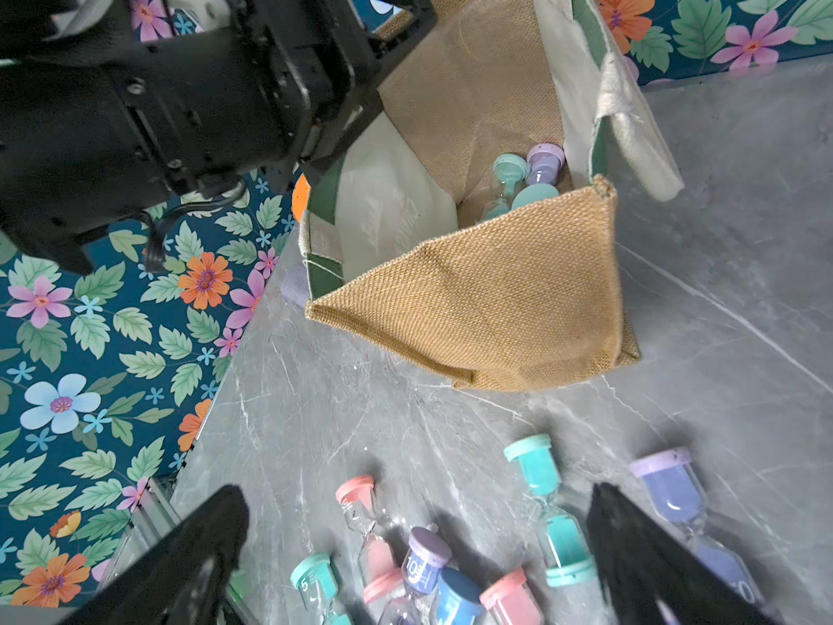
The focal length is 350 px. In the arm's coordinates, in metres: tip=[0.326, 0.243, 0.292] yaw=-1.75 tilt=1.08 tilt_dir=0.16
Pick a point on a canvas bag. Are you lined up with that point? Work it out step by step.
Canvas bag: pixel (500, 304)
Where the gripper would land if it went straight down: (575, 516)
Gap right in the picture ≈ 0.003 m
Gap up in the picture ≈ 0.113 m
Picture right, in the arm's axes = (cos(yaw), sin(yaw)) = (cos(-1.75), sin(-1.75)) = (-0.178, -0.984)
Picture up, in the arm's axes = (-sin(yaw), cos(yaw)) = (0.984, -0.178)
Move = gap right × picture right + gap up × picture up = 0.003 × (-0.178, -0.984) + 0.113 × (0.984, -0.178) = (0.111, -0.023) m
Goal = tip + move = (0.326, 0.243) + (0.111, -0.023) = (0.437, 0.220) m
Length of the move = √(0.111² + (-0.023)²) = 0.113 m
Lined up (within 0.02 m)? 0.113 ≥ 0.02, so no
